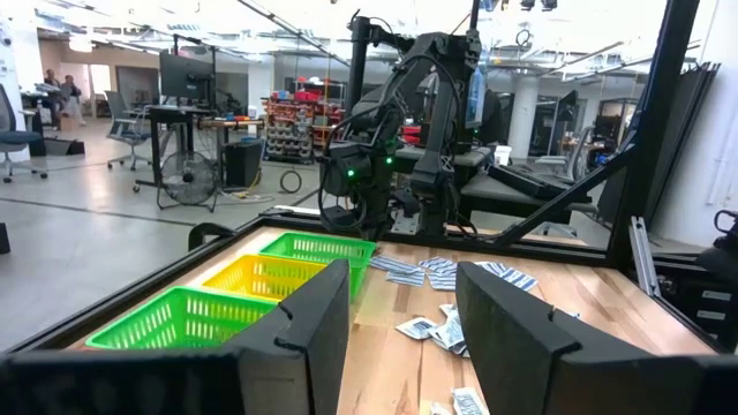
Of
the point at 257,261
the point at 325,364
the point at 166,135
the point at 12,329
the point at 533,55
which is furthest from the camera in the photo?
the point at 533,55

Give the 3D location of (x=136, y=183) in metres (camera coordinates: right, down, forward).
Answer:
(-2.480, -0.245, 3.896)

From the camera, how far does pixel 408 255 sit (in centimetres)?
69.5

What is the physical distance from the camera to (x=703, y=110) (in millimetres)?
3124

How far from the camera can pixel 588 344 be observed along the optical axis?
2.39 inches

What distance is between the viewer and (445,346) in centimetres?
41.2

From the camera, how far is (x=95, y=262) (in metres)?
2.278

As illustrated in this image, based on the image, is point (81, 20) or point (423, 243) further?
point (81, 20)

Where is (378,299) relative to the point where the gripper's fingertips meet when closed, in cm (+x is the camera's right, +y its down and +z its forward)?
(-0.1, 10.7, 40.4)

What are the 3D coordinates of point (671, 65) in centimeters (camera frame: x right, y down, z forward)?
(51.3, -24.3, 63.2)

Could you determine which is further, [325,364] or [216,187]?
[216,187]

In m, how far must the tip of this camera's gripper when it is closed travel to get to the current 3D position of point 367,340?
0.335

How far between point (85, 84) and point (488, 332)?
6552mm

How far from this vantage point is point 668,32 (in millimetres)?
625

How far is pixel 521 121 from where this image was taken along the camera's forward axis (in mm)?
5025

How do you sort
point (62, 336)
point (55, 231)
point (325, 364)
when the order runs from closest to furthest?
point (325, 364) < point (62, 336) < point (55, 231)

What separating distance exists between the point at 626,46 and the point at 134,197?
17.952 ft

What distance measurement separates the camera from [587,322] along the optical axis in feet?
1.603

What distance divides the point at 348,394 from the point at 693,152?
13.268 ft

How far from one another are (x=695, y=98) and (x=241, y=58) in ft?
16.878

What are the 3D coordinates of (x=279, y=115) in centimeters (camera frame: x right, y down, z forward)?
(-122.2, -120.6, 491.7)

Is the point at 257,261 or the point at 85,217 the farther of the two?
the point at 85,217

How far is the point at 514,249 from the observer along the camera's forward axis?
2.395 feet

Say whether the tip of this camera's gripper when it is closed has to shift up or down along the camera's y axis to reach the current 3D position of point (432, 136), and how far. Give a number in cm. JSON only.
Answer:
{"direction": "up", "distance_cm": 15.2}

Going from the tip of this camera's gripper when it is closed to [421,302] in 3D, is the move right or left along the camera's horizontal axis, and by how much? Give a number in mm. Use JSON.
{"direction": "right", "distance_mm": 57}

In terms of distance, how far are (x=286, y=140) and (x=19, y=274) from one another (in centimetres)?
332.9

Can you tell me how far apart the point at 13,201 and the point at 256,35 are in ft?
10.392
